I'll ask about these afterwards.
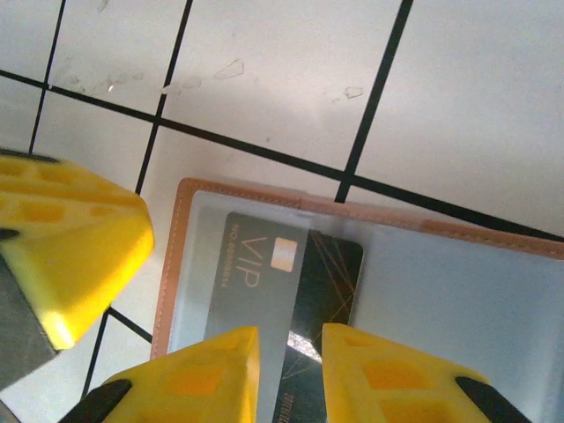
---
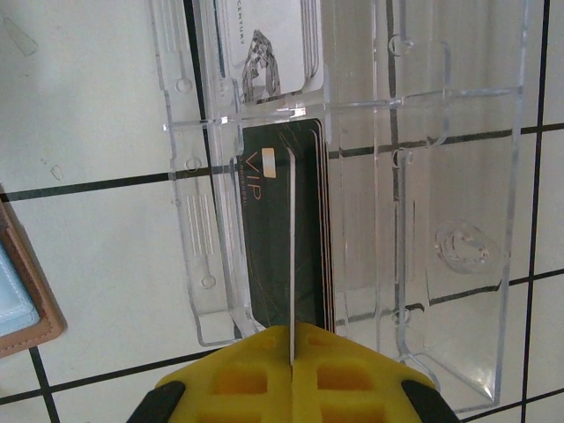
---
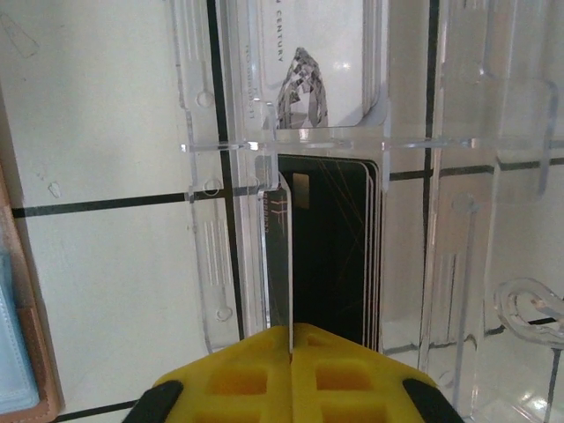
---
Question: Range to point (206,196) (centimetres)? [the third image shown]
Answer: Estimated at 15 centimeters.

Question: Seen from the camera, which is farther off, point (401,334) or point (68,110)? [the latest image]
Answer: That would be point (401,334).

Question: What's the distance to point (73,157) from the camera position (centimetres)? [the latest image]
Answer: The depth is 14 centimeters.

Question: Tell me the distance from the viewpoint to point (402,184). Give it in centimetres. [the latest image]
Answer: It's 17 centimeters away.

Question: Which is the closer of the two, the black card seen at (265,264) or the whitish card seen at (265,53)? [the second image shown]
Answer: The whitish card is closest.

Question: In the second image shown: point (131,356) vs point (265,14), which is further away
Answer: The more distant is point (131,356).

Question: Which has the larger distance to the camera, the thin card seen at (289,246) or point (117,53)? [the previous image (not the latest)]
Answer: Point (117,53), it's more distant.

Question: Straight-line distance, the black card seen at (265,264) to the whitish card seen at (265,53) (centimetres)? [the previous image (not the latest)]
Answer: Around 8 centimeters.

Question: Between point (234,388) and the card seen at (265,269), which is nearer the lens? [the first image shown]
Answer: It looks like point (234,388) is nearer.

